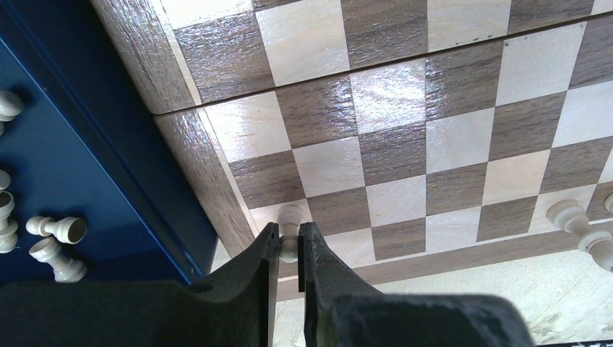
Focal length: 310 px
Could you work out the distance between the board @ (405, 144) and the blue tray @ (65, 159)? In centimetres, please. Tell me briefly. 17.7 centimeters
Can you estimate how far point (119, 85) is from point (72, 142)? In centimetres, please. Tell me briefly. 7.0 centimeters
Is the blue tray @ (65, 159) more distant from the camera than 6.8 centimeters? yes
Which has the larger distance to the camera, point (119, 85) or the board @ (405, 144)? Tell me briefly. the board @ (405, 144)
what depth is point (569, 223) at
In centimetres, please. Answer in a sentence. The depth is 16.5 centimeters.
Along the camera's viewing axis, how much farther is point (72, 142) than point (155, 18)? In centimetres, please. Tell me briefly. By about 5.1 centimeters.
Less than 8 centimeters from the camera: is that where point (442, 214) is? no
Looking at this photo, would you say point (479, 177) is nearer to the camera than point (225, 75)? no
